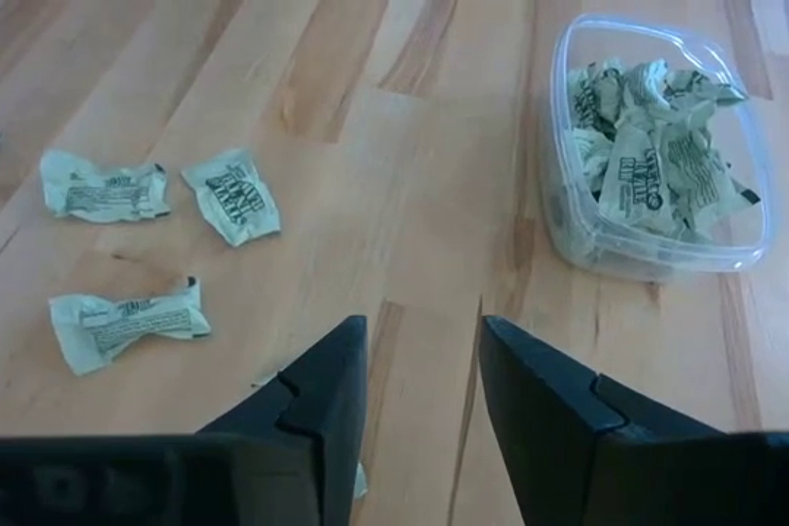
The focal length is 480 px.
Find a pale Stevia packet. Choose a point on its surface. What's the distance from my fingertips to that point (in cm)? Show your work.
Where the fingertips would meet: at (434, 342), depth ≈ 10.9 cm
Pale Stevia packet: at (94, 195), depth ≈ 21.4 cm
Forward = object depth - fingertip depth = 21.4 - 10.9 = 10.5 cm
Right of the fingertips ≈ -14.4 cm
Down from the fingertips ≈ -4.9 cm
Straight-line distance = sqrt(forward^2 + right^2 + down^2) = sqrt(10.5^2 + (-14.4)^2 + (-4.9)^2) = 18.5 cm
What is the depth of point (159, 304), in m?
0.19
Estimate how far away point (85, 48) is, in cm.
26.2
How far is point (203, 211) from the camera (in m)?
0.22
